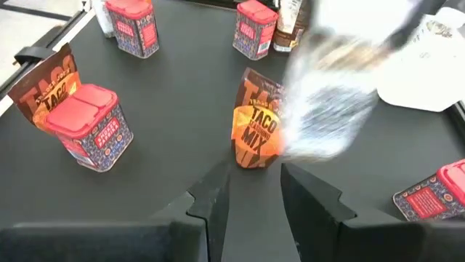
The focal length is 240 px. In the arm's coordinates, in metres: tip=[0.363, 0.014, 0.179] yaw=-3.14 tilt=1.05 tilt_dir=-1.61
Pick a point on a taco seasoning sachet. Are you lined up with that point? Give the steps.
Taco seasoning sachet: pixel (256, 134)
Spot straight below the gripper: (229, 257)
Gap right in the image ≈ 0.025 m
Gap up in the image ≈ 0.121 m
Image right, in the arm's axes = (cos(yaw), sin(yaw)) = (cos(-3.14), sin(-3.14)) = (-1.000, -0.002)
Image up, in the arm's axes = (-sin(yaw), cos(yaw)) = (0.002, -1.000)
Move = gap right × image right + gap up × image up = 0.025 × (-1.000, -0.002) + 0.121 × (0.002, -1.000) = (-0.025, -0.121) m
Goal = tip + move = (0.363, 0.014) + (-0.025, -0.121) = (0.338, -0.107) m
Distance to move = √((-0.025)² + (-0.121)²) = 0.124 m
Lined up (within 0.02 m)? 0.124 ≥ 0.02, so no
